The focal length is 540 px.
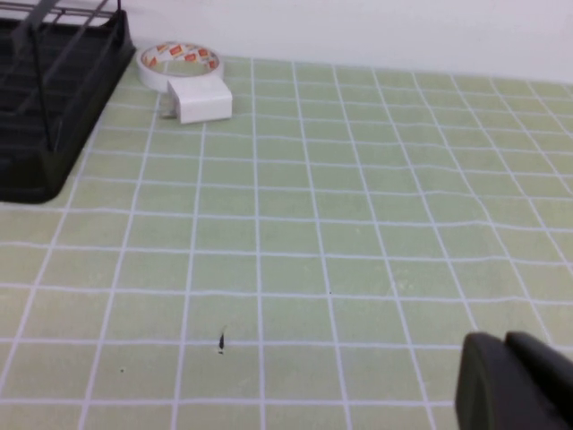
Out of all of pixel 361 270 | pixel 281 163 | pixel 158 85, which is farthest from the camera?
pixel 158 85

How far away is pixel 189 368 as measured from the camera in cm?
33.0

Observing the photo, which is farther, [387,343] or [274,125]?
[274,125]

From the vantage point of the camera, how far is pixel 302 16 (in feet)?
2.105

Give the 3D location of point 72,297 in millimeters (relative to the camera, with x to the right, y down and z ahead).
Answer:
(-140, 47, 359)

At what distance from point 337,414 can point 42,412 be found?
0.542 feet

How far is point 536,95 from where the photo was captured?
2.193ft

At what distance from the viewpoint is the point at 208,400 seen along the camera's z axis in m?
0.316

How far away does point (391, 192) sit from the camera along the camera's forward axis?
488 mm

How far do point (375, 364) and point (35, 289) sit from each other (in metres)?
0.227

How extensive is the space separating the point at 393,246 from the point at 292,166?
12.6cm

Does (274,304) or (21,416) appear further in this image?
(274,304)

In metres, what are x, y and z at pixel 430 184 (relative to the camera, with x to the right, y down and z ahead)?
(0.134, -0.040, 0.503)

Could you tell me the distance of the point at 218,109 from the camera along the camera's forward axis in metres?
0.537

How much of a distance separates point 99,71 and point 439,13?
392 millimetres

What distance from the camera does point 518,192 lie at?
0.510m

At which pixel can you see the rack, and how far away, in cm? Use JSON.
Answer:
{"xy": [45, 107], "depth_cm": 40.9}

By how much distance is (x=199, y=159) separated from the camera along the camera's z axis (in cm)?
49.0
